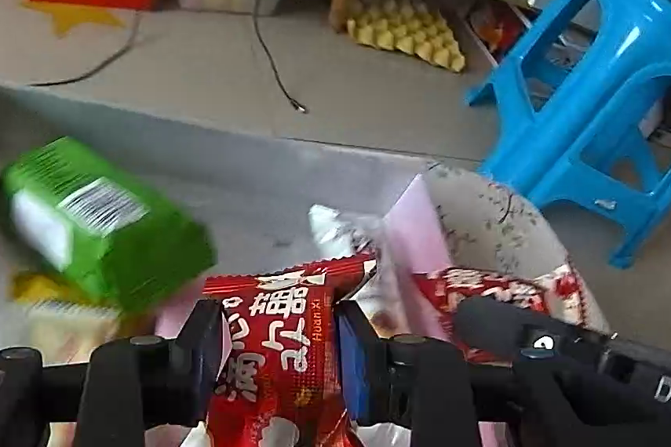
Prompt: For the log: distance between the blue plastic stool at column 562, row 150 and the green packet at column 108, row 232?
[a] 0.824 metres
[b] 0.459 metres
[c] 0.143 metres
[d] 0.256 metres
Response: a

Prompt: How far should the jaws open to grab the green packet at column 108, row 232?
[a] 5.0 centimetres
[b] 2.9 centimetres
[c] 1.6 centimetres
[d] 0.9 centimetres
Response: a

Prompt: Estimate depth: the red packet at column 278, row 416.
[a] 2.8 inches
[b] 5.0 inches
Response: b

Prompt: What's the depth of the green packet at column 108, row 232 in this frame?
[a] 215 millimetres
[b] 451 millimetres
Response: a

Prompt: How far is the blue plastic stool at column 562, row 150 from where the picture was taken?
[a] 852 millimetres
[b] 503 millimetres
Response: a

